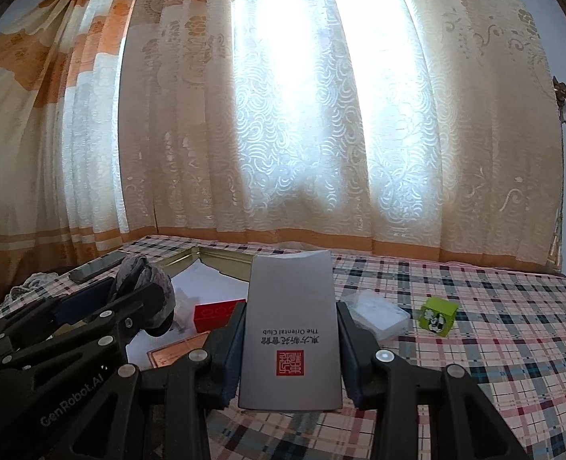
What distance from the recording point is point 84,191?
714mm

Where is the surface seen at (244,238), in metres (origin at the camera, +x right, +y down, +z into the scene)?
(-0.089, 0.020, 0.571)

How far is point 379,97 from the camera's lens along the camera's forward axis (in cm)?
37.9

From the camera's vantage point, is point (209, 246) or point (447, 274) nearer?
point (447, 274)

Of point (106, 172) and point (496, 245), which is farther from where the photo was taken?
point (106, 172)

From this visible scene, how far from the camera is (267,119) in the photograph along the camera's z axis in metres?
0.477

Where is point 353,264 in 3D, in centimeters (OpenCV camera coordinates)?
(13.2, 6.3, 44.4)

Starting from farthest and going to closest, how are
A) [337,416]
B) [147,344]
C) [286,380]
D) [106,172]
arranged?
[106,172], [147,344], [337,416], [286,380]

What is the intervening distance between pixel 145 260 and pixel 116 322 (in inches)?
2.57

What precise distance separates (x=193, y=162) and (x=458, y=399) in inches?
24.70

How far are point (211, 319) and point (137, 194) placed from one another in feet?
1.865

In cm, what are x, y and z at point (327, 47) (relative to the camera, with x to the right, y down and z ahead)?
(8.1, -35.0, 36.8)

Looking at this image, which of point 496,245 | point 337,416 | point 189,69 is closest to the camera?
point 337,416

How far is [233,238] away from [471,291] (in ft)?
1.689

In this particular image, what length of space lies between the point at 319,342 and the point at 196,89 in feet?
1.990

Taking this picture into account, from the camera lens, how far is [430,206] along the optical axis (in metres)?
0.402

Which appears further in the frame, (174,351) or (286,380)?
(174,351)

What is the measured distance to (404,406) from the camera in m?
0.048

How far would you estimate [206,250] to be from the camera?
0.413 metres

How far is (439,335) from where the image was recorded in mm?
227

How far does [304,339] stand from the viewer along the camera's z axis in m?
0.093

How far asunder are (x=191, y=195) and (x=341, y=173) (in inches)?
14.82

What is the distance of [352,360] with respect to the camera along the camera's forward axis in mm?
74
